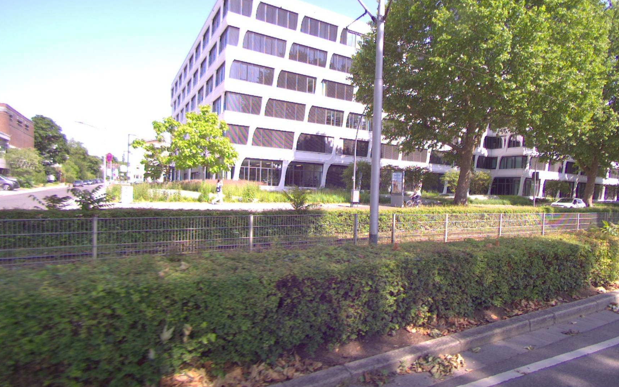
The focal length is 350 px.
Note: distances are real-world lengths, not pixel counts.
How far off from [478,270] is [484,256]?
20 cm

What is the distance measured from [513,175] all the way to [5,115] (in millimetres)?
79015

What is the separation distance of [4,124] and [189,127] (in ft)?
141

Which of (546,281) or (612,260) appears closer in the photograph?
(546,281)

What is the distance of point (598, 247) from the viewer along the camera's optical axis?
18.3 ft

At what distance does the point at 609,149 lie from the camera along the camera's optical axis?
43297 mm

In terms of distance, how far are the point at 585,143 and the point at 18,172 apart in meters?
73.6

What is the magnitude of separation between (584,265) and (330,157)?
137 ft

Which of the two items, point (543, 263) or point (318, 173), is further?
point (318, 173)

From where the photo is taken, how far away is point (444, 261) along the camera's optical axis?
152 inches

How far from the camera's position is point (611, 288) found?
231 inches

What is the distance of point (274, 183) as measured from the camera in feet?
142

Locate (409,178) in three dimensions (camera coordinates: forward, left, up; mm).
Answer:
(38333, -11023, 1540)

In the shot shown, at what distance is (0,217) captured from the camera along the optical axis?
765 cm

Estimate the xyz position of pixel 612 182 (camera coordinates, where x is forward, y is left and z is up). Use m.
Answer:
(61.69, -54.86, 1.87)

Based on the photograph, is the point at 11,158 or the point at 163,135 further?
the point at 11,158

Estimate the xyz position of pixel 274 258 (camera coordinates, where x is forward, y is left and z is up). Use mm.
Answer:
(6797, 669, -1206)

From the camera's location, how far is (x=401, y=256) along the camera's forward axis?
3747 millimetres

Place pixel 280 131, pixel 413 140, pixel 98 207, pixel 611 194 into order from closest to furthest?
pixel 98 207
pixel 413 140
pixel 280 131
pixel 611 194

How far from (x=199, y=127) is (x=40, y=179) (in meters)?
48.3

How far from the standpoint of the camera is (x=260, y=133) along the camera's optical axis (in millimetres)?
42386

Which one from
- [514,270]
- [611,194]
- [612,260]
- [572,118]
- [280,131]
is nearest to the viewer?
[514,270]

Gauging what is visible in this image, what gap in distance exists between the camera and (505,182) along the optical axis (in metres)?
60.0
